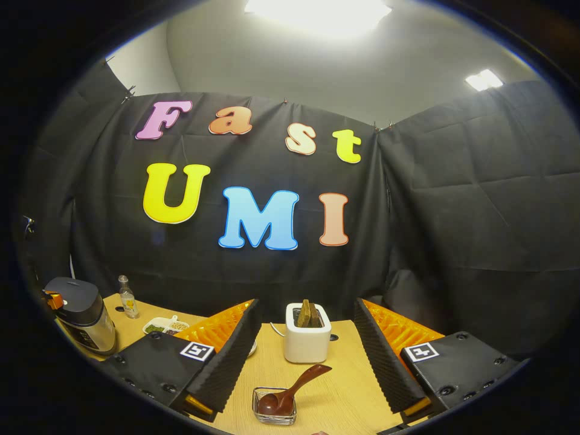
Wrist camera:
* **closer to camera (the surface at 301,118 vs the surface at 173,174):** The surface at 173,174.
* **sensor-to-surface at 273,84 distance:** 1158 millimetres.
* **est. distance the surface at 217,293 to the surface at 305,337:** 549 millimetres.
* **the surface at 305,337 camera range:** 410 millimetres.
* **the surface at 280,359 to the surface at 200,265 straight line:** 573 millimetres.
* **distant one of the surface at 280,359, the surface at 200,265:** The surface at 200,265.
